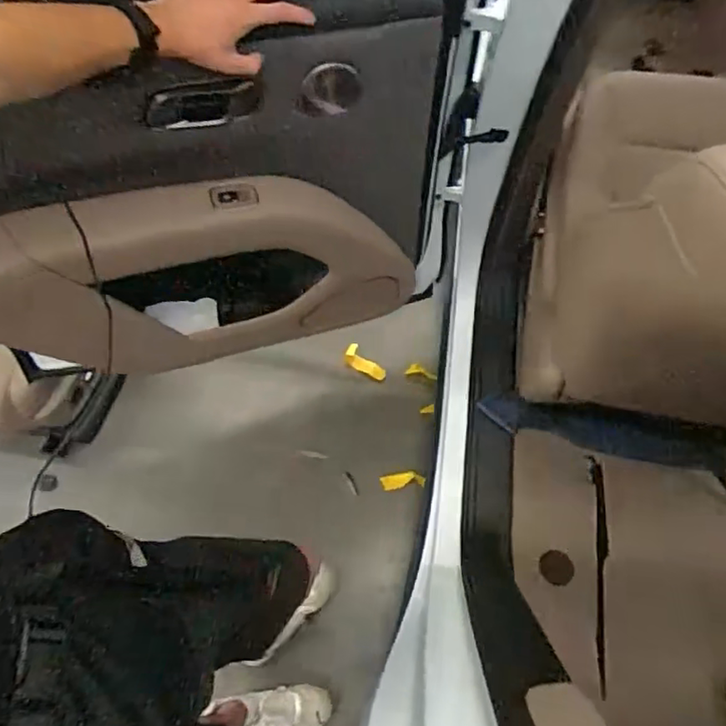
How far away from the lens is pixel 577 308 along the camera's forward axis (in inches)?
46.07

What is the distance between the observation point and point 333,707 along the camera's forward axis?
128.8cm

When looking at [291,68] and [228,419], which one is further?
[228,419]

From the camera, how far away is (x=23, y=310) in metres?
0.923

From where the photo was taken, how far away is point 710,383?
1.059 meters

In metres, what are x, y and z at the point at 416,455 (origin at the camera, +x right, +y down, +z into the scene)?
(0.138, 0.236, 1.564)

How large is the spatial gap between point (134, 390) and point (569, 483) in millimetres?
1149

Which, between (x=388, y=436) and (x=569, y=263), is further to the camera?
(x=388, y=436)

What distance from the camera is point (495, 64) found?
98.7cm

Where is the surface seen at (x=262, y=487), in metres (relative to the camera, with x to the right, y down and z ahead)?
(-0.261, 0.324, 1.586)

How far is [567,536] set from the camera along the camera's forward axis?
3.663 feet

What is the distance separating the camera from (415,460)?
1.561 meters

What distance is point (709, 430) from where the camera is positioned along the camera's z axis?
106.7cm

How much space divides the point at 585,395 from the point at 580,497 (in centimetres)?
19.4

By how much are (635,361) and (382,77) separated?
68.0 centimetres

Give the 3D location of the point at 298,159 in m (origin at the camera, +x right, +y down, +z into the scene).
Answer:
(-0.094, -0.295, 0.888)

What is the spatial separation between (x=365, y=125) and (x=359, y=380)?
884 mm

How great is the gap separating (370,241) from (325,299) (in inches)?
6.42

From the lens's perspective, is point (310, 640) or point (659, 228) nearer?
point (659, 228)

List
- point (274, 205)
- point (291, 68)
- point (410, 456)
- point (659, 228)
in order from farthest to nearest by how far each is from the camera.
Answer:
point (410, 456), point (659, 228), point (274, 205), point (291, 68)

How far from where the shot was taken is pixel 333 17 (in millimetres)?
686

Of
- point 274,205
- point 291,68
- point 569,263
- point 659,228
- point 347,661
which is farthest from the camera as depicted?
point 347,661

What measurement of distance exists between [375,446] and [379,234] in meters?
0.704
